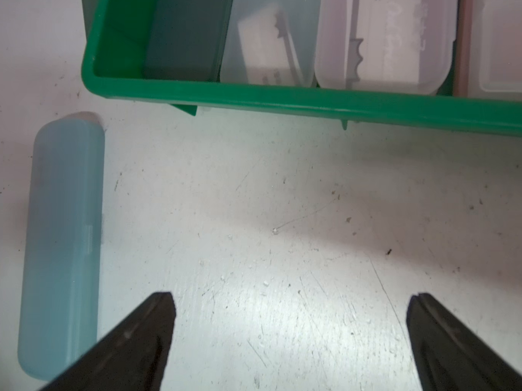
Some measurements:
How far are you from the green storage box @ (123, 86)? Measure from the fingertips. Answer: It measures 17.1 centimetres.
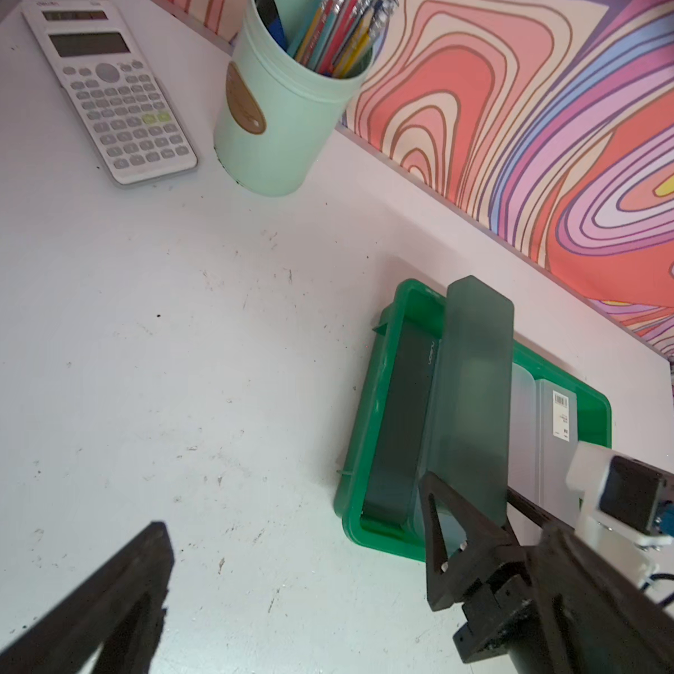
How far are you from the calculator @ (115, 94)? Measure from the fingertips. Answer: It measures 41.9 centimetres.
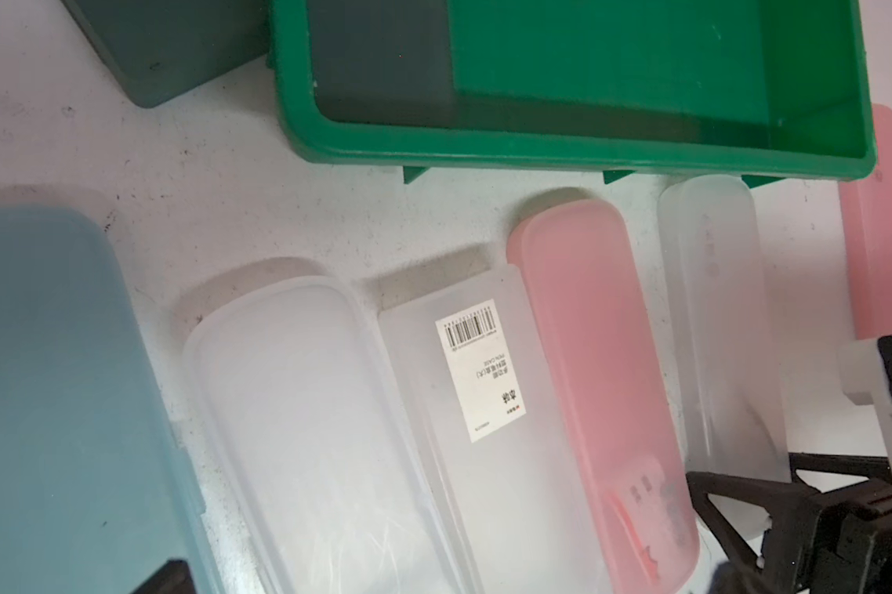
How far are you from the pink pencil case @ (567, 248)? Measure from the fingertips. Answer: It measures 21.2 centimetres.
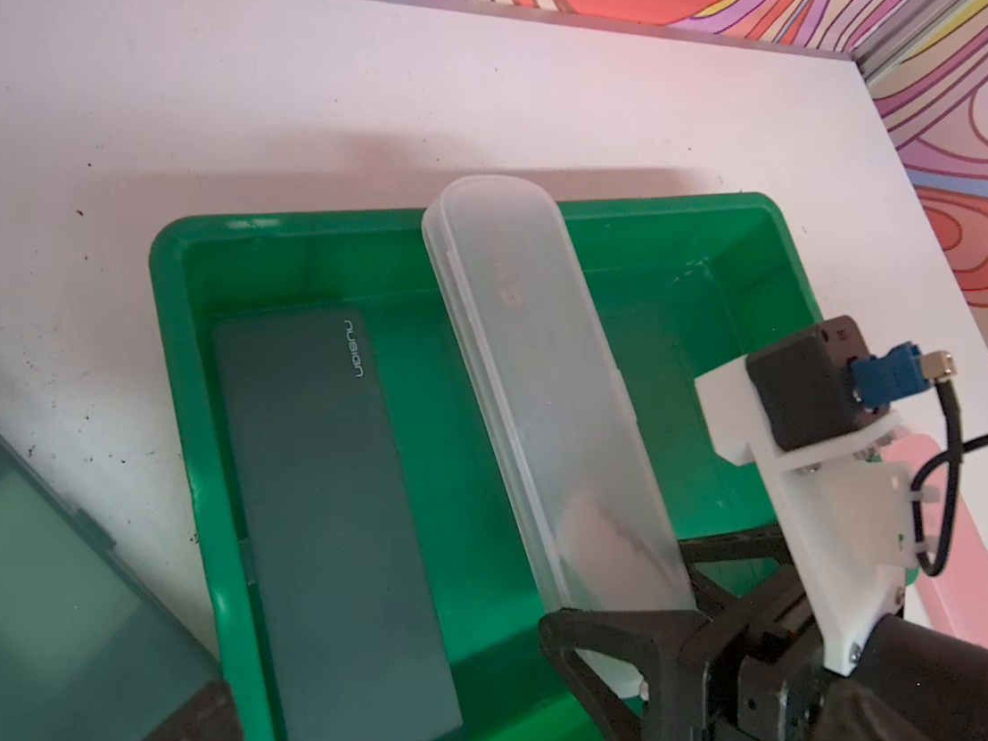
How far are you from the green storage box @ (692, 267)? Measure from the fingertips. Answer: It measures 38.4 centimetres.
